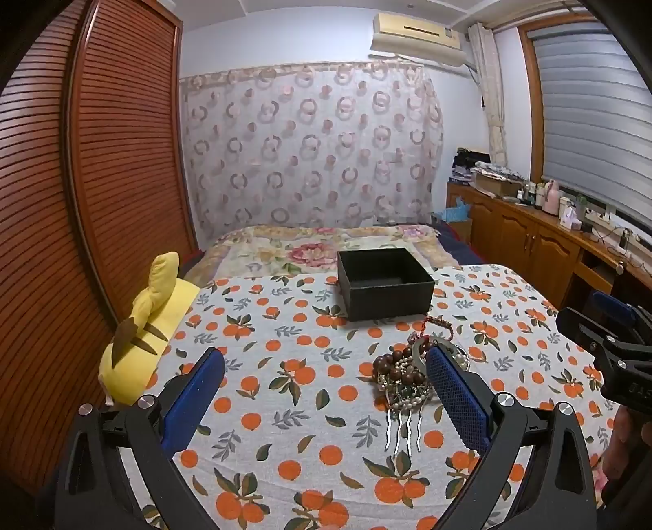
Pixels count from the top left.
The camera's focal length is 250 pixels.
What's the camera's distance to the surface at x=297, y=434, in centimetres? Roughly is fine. 21
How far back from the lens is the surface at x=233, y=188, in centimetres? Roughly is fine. 201
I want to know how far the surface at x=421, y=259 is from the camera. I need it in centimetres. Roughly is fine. 115
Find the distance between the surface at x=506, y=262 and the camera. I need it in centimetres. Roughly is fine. 144
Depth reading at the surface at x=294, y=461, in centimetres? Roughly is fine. 18
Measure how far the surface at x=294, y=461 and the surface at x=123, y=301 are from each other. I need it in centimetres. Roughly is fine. 81
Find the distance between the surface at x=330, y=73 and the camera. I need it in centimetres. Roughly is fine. 159
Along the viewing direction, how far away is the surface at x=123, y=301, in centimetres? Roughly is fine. 65
